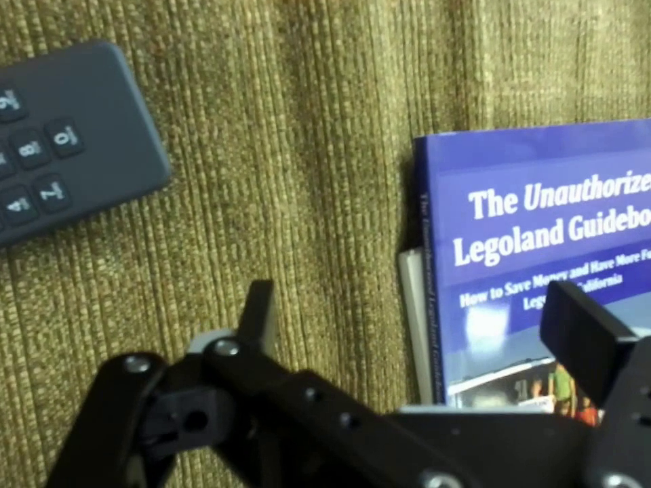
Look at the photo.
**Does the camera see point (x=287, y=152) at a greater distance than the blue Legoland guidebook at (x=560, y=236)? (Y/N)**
N.

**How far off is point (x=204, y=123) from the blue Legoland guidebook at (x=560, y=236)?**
Straight line: 0.159 metres.

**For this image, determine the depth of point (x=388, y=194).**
Point (x=388, y=194) sits about 0.194 metres away.

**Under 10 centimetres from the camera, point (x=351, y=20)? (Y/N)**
N.

